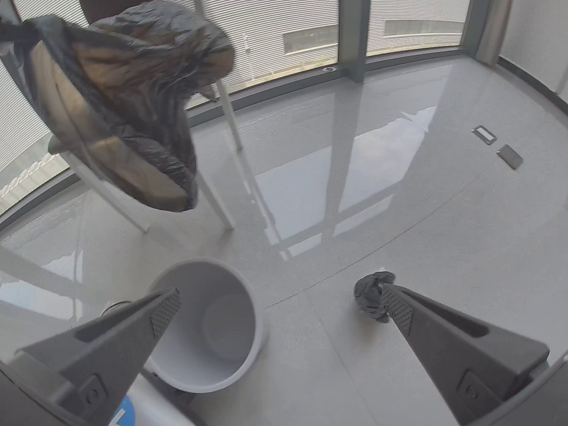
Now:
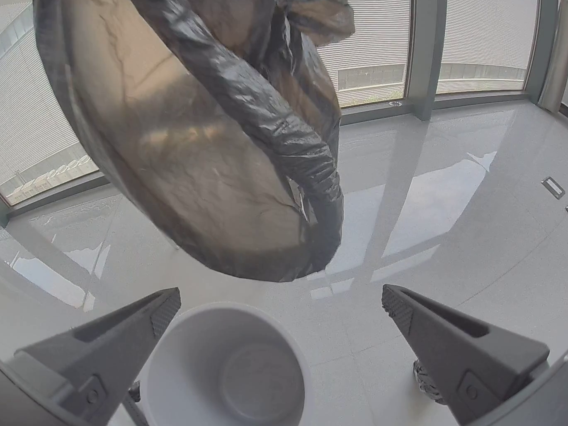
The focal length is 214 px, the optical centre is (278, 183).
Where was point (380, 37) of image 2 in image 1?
[311, 7]
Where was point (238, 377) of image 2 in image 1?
[217, 328]
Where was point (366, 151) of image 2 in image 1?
[304, 117]
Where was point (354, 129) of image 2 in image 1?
[294, 96]
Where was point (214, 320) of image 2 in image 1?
[184, 278]
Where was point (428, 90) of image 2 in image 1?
[358, 54]
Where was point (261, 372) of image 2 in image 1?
[234, 319]
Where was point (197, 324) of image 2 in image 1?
[171, 285]
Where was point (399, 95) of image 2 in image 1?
[334, 60]
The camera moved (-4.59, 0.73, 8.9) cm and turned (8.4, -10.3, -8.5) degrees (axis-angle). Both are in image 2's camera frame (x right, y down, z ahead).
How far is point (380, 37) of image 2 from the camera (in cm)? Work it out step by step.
Match in image 1: (311, 7)
Lens distortion: too large to triangulate
Depth ≈ 85.4 cm
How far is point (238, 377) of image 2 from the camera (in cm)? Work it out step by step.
Match in image 1: (217, 328)
Lens distortion: too large to triangulate
Depth ≈ 35.4 cm
